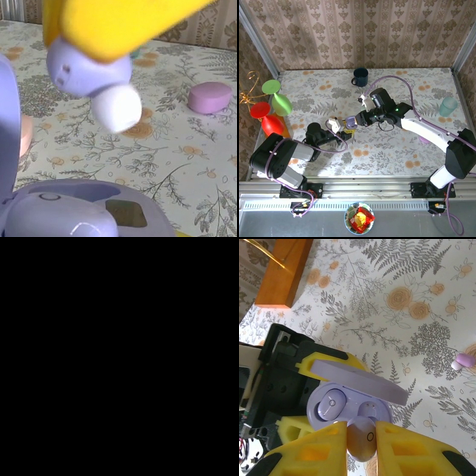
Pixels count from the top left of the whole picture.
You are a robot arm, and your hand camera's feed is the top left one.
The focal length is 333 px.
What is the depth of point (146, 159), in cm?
33.9
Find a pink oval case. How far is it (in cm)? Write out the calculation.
Pixel: (210, 97)
Edge pixels: (188, 98), (230, 98)
Size in pixels = 230 - 188 = 42 px
Physical size ≈ 5.2 cm
Depth = focal length × physical size / size in pixels = 333 × 5.2 / 42 = 41.2 cm
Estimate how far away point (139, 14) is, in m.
0.067
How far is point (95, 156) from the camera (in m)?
0.344
